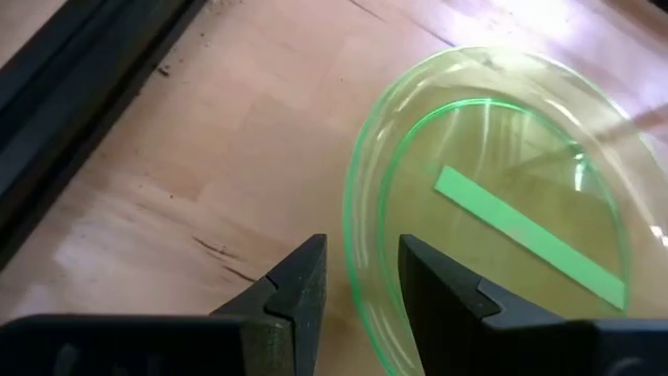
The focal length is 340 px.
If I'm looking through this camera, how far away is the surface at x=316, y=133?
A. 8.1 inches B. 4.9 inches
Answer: B. 4.9 inches
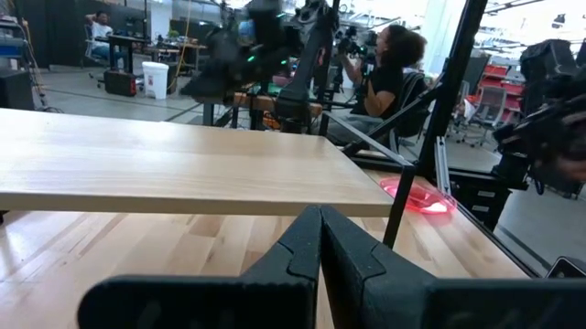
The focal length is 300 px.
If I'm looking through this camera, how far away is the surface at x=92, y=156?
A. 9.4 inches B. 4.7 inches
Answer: A. 9.4 inches
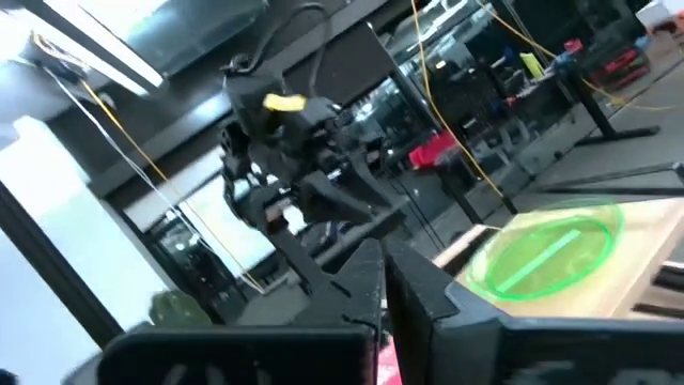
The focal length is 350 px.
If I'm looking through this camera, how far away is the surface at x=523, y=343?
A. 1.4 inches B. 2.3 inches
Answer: A. 1.4 inches
